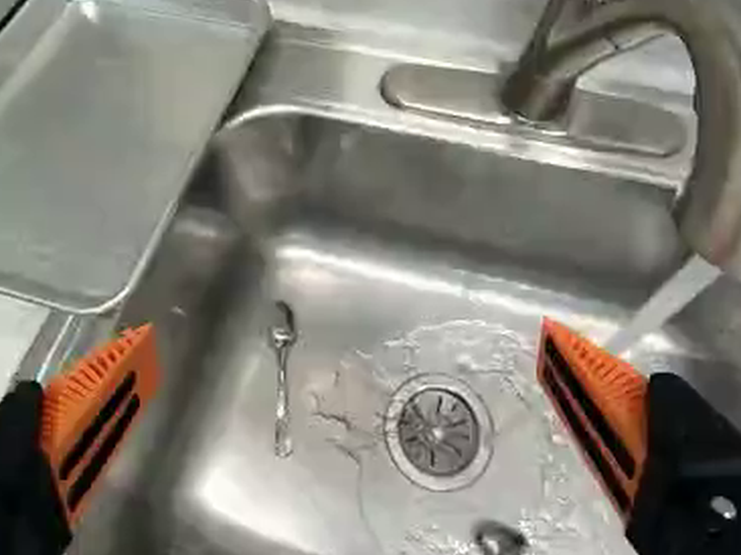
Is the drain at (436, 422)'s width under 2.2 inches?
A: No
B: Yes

A: No

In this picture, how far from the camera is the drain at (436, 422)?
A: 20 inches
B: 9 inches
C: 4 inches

A: 20 inches

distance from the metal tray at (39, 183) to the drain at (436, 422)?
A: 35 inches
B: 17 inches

B: 17 inches

